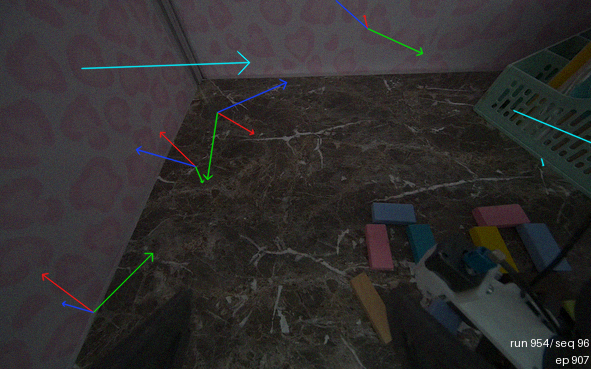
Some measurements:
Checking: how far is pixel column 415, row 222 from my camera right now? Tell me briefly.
Estimated at 314 mm.
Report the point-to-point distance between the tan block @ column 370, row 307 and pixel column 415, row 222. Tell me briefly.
About 137 mm.
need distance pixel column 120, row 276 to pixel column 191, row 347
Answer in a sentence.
They're about 163 mm apart.
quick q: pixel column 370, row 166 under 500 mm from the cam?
yep
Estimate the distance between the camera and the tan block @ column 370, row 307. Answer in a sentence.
It's about 265 mm away.
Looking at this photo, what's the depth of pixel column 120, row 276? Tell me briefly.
Somewhere near 328 mm.
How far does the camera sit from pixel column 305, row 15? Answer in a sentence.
It's 463 mm away.
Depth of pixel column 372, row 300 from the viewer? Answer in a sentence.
That's 269 mm.
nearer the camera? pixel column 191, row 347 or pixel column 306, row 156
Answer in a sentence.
Pixel column 191, row 347 is the nearer one.
